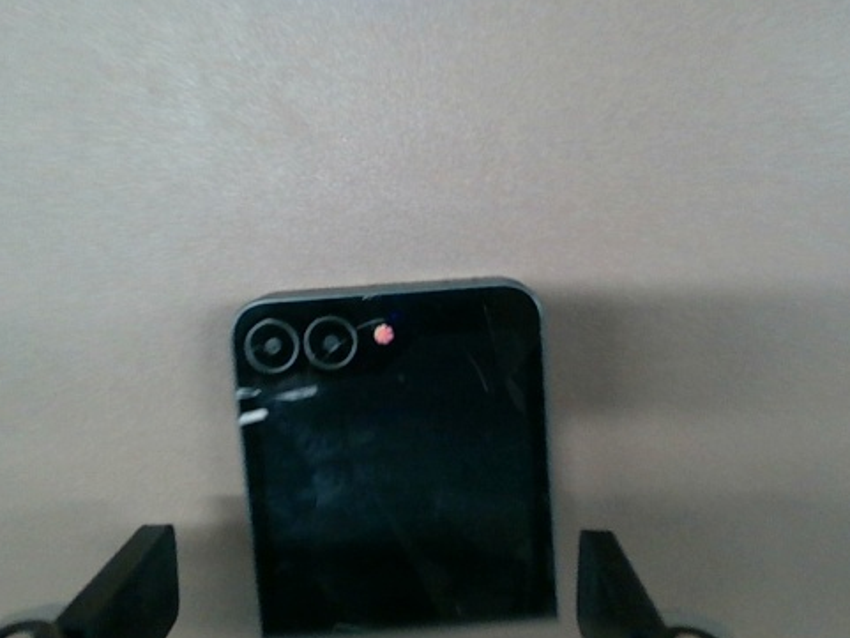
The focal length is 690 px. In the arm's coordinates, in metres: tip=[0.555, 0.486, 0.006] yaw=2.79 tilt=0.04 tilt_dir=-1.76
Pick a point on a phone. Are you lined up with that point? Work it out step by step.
Phone: at (391, 402)
Where the gripper would land: (383, 546)
Offset right in the image ≈ 0.003 m
Offset up in the image ≈ 0.035 m
Image right, in the arm's axes = (cos(yaw), sin(yaw)) = (cos(2.79), sin(2.79)) = (-0.939, 0.344)
Image up, in the arm's axes = (-sin(yaw), cos(yaw)) = (-0.344, -0.939)
Move = offset right × image right + offset up × image up = 0.003 × (-0.939, 0.344) + 0.035 × (-0.344, -0.939) = (-0.015, -0.032) m
New position = tip + move = (0.555, 0.486) + (-0.015, -0.032) = (0.540, 0.454) m
Distance to move = √((-0.015)² + (-0.032)²) = 0.035 m
Lined up (within 0.02 m)? 0.035 ≥ 0.02, so no
